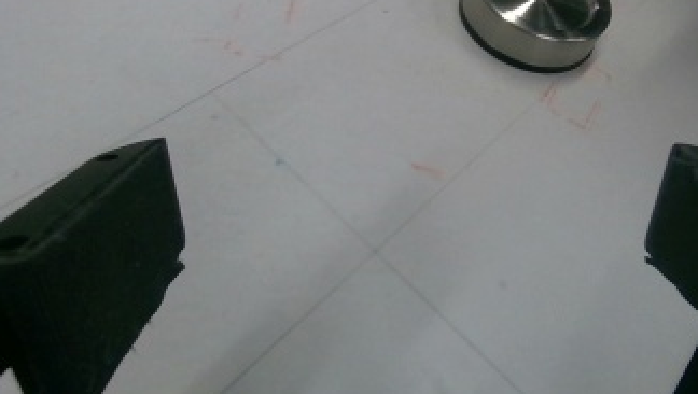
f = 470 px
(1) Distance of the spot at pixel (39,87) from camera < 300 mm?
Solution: yep
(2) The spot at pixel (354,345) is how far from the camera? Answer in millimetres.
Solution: 150 mm
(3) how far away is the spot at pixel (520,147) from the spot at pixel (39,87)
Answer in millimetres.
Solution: 191 mm
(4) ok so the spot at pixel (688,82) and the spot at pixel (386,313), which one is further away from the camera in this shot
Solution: the spot at pixel (688,82)
